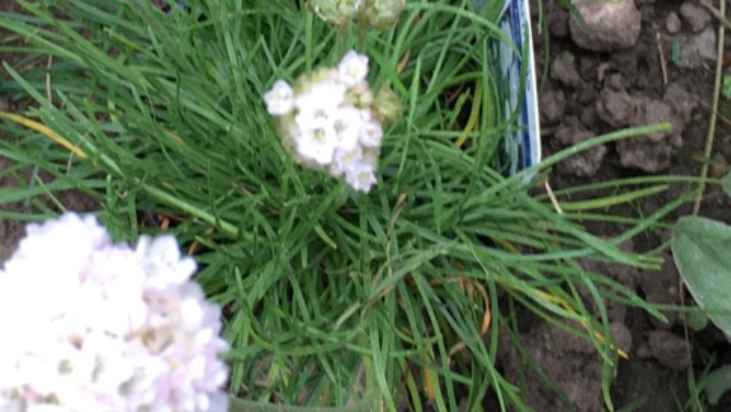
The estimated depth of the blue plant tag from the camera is 57.8 cm.
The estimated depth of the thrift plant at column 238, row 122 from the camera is 57.4 cm.
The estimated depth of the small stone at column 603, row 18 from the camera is 61.4 cm.
